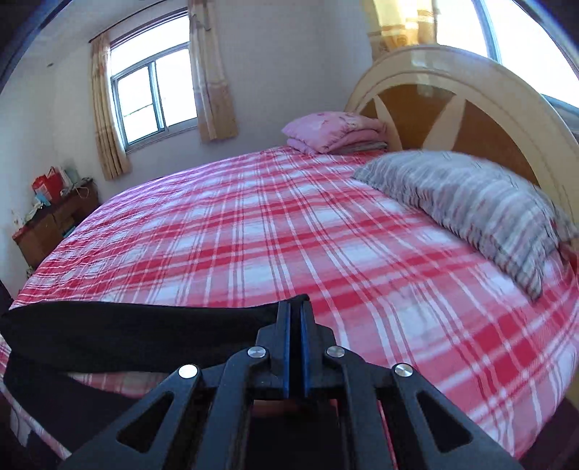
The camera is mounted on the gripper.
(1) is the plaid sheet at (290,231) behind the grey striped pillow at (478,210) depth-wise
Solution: Yes
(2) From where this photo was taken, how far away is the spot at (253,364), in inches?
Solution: 2.7 in, roughly.
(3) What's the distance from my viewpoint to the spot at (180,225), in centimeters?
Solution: Somewhere near 56.4 cm.
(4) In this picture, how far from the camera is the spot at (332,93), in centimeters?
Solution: I'd estimate 184.6 cm.
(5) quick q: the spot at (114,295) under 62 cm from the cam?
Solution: Yes
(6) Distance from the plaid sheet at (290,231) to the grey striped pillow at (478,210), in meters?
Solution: It's about 0.371 m.
